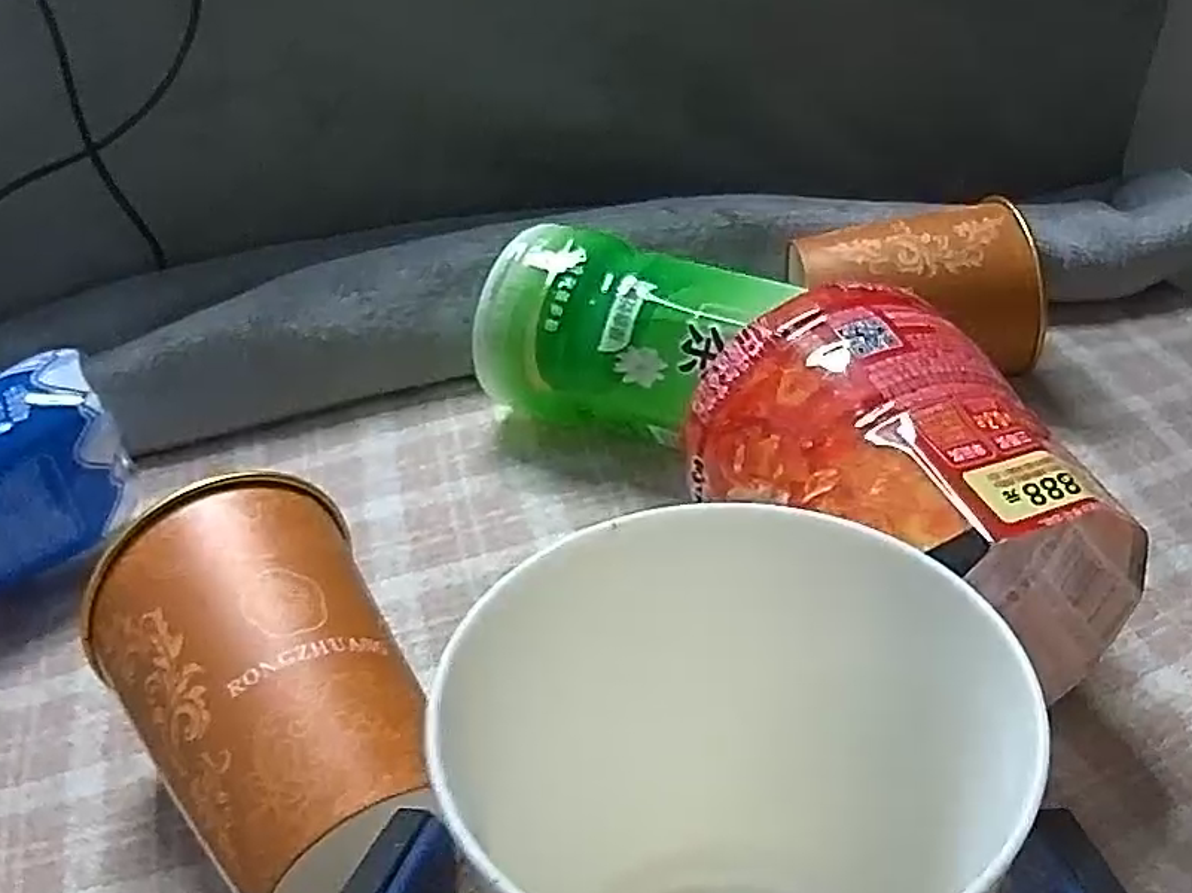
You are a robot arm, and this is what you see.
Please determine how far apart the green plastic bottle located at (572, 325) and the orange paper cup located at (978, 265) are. 0.143 metres
